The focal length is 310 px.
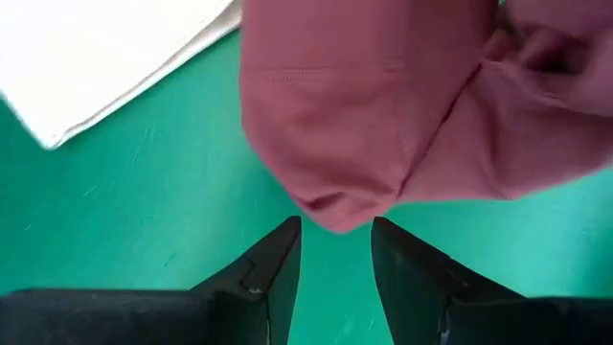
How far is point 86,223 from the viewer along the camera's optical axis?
0.610ft

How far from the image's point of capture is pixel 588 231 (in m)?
0.194

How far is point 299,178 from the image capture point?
16.5 centimetres

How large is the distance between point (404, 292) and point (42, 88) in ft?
0.692

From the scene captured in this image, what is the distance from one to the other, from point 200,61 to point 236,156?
2.28 inches

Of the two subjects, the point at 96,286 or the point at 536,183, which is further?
the point at 96,286

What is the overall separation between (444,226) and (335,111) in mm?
99

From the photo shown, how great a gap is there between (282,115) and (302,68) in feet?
0.087

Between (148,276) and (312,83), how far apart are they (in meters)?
0.152

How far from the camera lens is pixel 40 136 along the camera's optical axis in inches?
6.72

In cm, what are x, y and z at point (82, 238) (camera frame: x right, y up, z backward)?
(-13.8, -3.8, -18.7)

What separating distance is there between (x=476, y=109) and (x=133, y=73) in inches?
7.27

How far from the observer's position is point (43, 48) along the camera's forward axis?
170 millimetres

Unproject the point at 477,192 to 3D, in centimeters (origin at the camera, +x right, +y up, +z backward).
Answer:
(8.9, -0.9, -16.3)

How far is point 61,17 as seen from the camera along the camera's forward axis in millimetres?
169

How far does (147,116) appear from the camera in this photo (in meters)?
0.180

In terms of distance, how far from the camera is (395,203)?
0.189m

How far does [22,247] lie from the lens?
0.612 feet

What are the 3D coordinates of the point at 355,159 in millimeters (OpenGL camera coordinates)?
(25, 9, -166)
